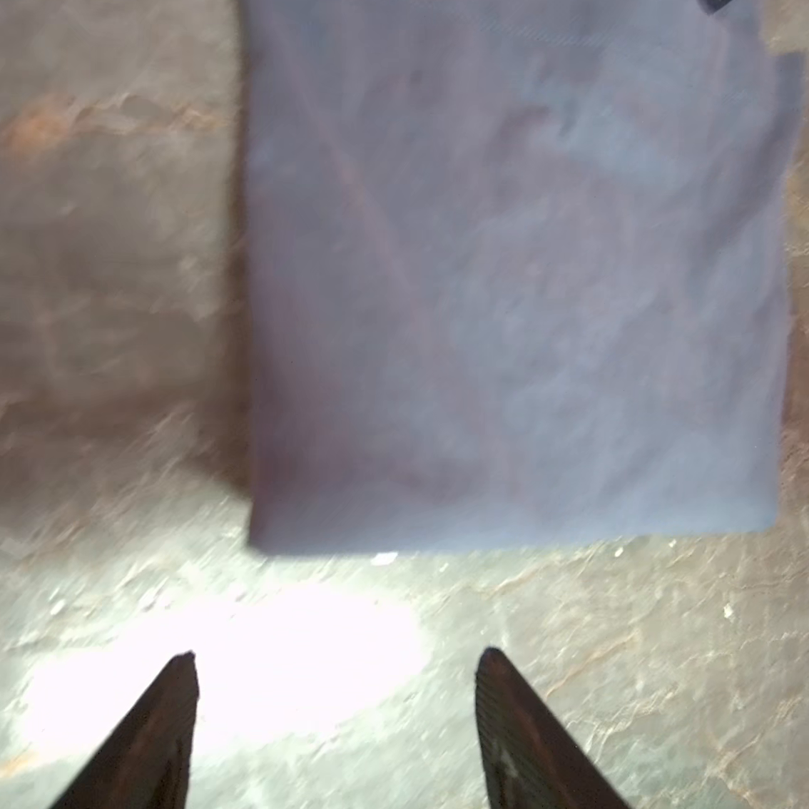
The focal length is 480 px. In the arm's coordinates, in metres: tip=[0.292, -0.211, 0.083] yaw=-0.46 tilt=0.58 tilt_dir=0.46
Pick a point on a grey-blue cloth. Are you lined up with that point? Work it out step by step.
Grey-blue cloth: pixel (520, 149)
Going straight down, the gripper lands at: (249, 560)
Error right in the image: about 0.104 m
Error up in the image: about 0.143 m
Image right, in the arm's axes = (cos(yaw), sin(yaw)) = (cos(-0.46), sin(-0.46)) = (0.896, -0.444)
Image up, in the arm's axes = (-sin(yaw), cos(yaw)) = (0.444, 0.896)
Move = error right * image right + error up * image up = 0.104 * (0.896, -0.444) + 0.143 * (0.444, 0.896) = (0.157, 0.082) m
New position = tip + move = (0.292, -0.211) + (0.157, 0.082) = (0.449, -0.129) m
Distance to move = sqrt(0.157^2 + 0.082^2) = 0.177 m
Lined up (within 0.02 m)? 0.177 >= 0.02, so no
